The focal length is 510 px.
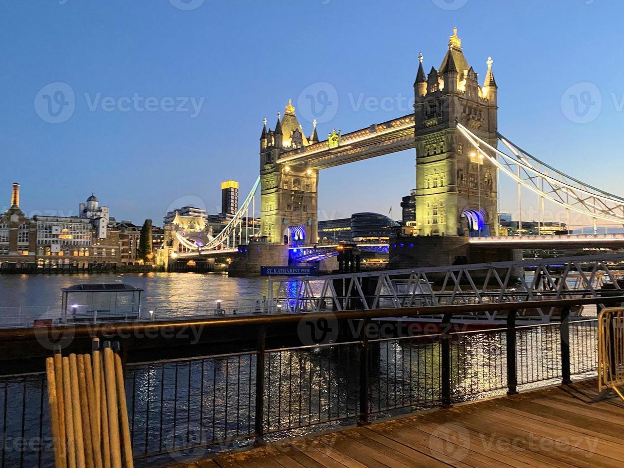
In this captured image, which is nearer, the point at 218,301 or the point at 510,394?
the point at 510,394

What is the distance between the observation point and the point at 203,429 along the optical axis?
11.4 m

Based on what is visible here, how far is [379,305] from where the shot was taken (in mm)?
24329

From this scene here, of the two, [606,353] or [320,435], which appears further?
[606,353]

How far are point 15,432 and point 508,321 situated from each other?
10.7 metres

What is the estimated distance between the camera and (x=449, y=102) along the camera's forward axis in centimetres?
6059

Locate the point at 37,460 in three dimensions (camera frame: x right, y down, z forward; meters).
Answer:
(-5.33, 4.40, 9.88)

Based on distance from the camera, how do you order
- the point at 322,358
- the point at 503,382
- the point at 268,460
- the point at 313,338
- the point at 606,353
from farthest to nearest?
the point at 313,338 > the point at 322,358 > the point at 503,382 > the point at 606,353 > the point at 268,460

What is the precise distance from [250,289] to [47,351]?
34.2m

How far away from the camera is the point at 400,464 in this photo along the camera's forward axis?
3865 millimetres

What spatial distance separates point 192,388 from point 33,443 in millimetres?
4860

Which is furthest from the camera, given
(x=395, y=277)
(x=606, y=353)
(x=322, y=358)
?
(x=395, y=277)

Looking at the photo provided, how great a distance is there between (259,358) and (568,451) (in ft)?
8.68

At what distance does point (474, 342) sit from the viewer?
2249cm

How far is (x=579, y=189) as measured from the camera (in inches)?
1955

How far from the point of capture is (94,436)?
2862 mm

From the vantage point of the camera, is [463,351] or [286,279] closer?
[463,351]

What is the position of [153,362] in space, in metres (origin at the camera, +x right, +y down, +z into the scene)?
(-1.40, 1.13, 4.48)

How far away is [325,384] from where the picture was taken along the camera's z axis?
49.8 ft

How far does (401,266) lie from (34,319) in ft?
135

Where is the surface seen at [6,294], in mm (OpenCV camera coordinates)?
(-28333, 5599, 47076)

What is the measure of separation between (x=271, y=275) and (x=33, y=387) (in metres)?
12.9

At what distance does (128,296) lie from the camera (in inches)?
910
